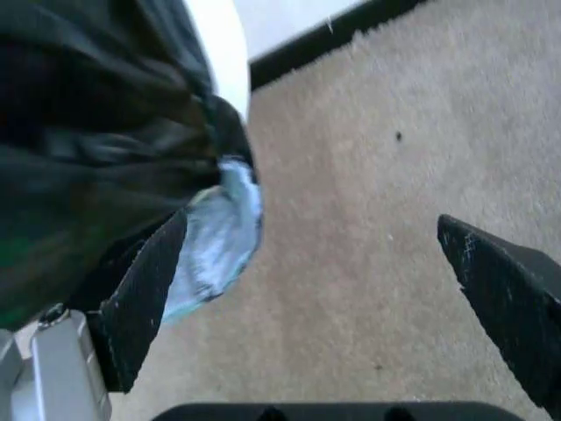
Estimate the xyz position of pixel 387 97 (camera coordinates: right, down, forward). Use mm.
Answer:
(189, -148, 486)

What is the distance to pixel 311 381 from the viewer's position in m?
0.396

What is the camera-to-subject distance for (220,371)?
1.458 feet

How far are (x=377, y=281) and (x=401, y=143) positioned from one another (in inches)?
6.84

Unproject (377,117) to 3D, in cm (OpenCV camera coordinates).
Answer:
(17.2, -12.3, 48.4)

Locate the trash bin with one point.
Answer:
[221, 53]

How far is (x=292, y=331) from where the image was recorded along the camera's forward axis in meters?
0.425

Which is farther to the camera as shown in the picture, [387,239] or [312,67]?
[312,67]

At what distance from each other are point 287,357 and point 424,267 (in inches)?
8.51

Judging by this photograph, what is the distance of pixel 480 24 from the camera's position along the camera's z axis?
1.510 feet

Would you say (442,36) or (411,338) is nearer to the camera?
(411,338)

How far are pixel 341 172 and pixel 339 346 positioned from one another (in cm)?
20.8

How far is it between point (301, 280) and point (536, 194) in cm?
32.5

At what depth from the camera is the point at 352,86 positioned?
1.702 ft

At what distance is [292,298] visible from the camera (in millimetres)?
441

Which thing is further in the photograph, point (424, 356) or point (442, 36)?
point (442, 36)

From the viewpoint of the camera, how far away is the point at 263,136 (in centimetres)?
56.0

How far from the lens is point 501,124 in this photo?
0.405 meters
